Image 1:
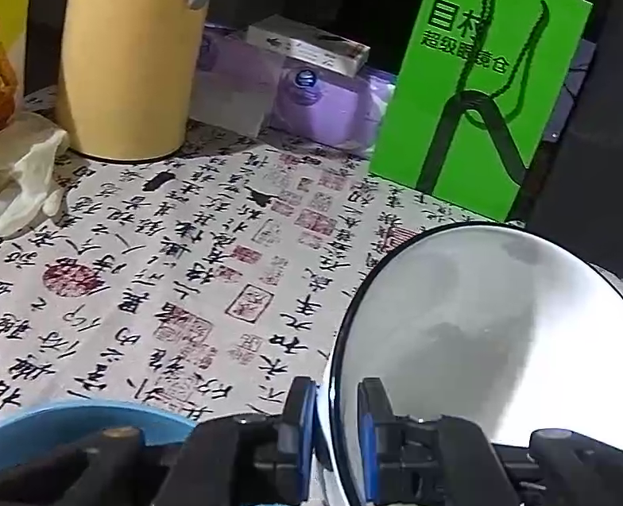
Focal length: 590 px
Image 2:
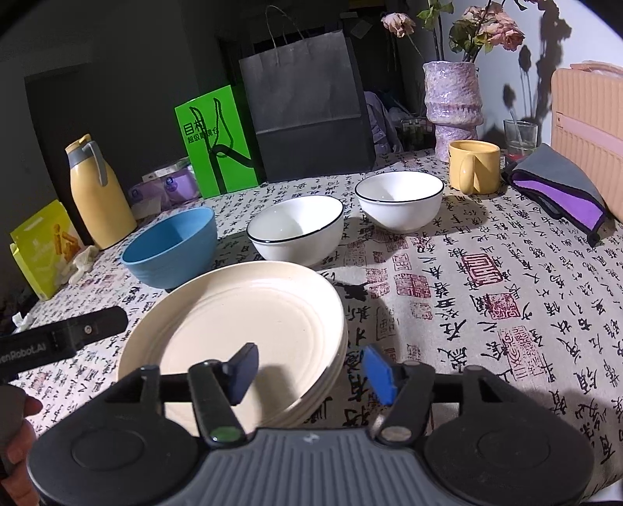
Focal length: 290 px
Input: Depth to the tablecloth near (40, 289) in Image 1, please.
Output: approx. 395 millimeters
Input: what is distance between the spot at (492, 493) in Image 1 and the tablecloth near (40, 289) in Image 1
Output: approx. 387 millimeters
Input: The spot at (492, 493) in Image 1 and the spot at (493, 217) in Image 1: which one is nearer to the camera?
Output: the spot at (492, 493) in Image 1
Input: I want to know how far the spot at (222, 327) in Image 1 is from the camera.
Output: approx. 414 millimeters
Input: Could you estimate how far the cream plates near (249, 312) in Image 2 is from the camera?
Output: approx. 279 millimeters
